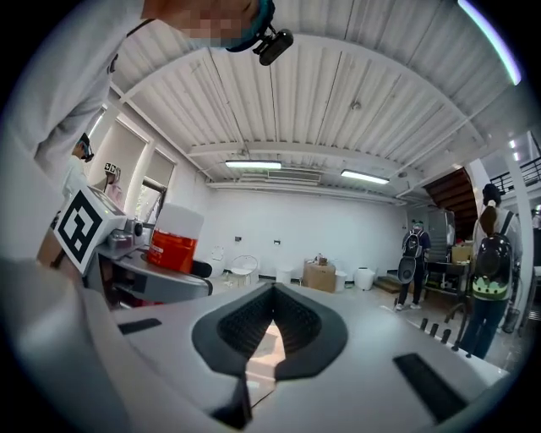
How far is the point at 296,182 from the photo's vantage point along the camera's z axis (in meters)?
3.249

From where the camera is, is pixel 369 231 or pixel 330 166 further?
pixel 369 231

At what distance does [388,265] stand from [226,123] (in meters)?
5.762

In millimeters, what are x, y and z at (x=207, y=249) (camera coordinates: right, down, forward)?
(-2068, 938, 3649)

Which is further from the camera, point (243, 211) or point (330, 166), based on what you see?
point (243, 211)

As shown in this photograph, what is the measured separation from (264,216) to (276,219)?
0.388 metres

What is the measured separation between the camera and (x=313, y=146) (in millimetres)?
2153

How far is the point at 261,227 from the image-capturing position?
367.3cm

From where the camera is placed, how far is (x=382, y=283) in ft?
8.928

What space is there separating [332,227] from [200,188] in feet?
13.261

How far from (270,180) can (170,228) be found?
3378 millimetres

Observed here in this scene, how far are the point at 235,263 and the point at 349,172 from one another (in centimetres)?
367.3

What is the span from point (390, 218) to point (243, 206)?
497.8cm

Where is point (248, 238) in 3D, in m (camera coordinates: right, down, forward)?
(-0.748, 0.581, 3.639)

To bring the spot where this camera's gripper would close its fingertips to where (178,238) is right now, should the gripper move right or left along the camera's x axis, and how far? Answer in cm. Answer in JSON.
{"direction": "left", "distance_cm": 11.3}

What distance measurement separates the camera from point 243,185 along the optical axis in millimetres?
3487

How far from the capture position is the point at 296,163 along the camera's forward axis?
9.526 ft

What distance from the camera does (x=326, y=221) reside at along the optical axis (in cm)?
356.8

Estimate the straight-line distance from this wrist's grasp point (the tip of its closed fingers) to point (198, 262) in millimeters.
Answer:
138

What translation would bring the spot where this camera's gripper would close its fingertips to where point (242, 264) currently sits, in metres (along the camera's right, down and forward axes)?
(-0.900, 1.250, 3.374)

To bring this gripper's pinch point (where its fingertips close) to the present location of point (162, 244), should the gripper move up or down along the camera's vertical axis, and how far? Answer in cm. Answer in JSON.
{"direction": "up", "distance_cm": 2.1}

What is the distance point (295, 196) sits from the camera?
3753 millimetres

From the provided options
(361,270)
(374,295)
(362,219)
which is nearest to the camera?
(374,295)

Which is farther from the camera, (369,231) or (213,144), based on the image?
(369,231)

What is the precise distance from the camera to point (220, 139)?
2.220m

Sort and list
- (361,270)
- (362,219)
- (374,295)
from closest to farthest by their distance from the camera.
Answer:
1. (374,295)
2. (361,270)
3. (362,219)

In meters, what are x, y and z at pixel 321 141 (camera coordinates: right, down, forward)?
(0.893, -1.445, 2.067)
